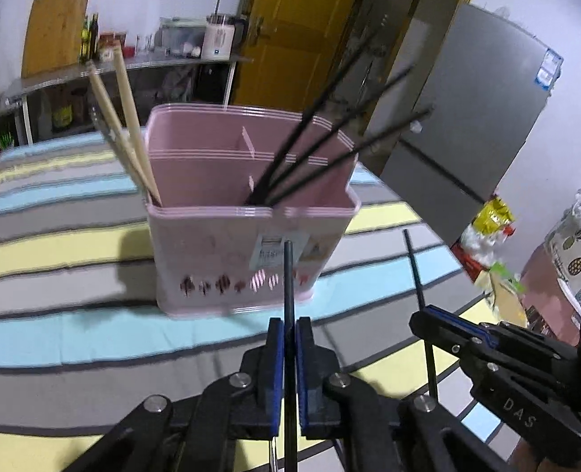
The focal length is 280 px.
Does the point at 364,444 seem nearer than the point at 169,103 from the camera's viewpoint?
Yes

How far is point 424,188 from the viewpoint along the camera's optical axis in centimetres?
111.3

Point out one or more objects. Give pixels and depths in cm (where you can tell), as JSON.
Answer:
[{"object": "black chopstick", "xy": [288, 278]}, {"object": "grey fridge", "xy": [471, 117], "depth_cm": 86.2}, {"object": "pink utensil basket", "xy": [247, 225], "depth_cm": 16.5}, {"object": "yellow door", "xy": [292, 28], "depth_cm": 132.5}]

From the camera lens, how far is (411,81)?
2.354m

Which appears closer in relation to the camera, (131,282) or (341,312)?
(131,282)

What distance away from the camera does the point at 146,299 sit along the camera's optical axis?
0.209 metres

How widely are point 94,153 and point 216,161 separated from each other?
0.330 metres

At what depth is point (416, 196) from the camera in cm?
115.7

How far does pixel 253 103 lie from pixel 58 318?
1.655m

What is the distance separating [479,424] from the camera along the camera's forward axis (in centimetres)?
18.8

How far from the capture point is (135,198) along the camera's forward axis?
0.290 metres

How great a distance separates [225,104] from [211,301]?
1.374 metres

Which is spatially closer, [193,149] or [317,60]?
[193,149]

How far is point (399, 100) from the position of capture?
2553mm

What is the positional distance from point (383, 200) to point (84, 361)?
44.4 cm

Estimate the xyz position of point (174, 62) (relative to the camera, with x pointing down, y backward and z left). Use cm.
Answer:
(-75.3, -93.6, 48.8)

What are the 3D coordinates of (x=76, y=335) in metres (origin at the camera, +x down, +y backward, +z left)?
(0.077, -0.162, 0.174)

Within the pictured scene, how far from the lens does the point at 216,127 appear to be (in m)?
0.204
